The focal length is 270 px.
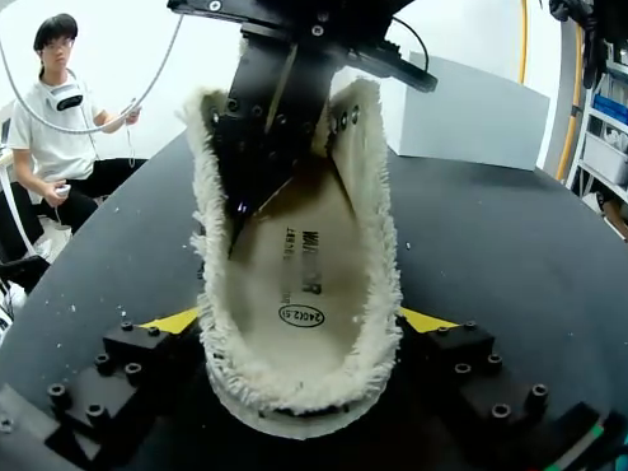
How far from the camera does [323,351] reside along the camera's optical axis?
89 millimetres

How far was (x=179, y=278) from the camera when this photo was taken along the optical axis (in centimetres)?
14.5

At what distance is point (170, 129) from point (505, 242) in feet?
5.429

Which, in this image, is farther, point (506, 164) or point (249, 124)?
point (506, 164)

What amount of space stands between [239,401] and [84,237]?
0.212 metres

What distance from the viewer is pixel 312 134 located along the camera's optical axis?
0.399 ft

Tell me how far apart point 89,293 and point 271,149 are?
0.482 feet

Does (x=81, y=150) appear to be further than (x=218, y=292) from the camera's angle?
Yes

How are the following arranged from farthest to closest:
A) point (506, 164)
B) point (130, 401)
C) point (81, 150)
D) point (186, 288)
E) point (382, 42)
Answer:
point (81, 150) > point (506, 164) > point (186, 288) > point (382, 42) > point (130, 401)

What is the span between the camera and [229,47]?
1115 millimetres

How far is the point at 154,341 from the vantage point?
6.6 centimetres

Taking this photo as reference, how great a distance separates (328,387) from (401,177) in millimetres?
254

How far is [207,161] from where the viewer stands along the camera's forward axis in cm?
10.3

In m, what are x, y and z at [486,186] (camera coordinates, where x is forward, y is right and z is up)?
(0.273, 0.211, 0.056)

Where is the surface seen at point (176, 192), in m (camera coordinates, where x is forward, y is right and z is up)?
(0.234, -0.134, 0.040)

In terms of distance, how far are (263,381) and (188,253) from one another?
12.4cm

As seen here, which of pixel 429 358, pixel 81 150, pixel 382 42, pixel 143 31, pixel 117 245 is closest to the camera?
pixel 429 358

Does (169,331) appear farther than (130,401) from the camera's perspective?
Yes

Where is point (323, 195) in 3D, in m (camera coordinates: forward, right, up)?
(0.157, 0.006, 0.024)

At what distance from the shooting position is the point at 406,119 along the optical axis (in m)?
0.306

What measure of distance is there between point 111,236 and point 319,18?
213 millimetres

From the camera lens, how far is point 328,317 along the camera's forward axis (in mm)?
103

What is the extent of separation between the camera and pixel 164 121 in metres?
1.298
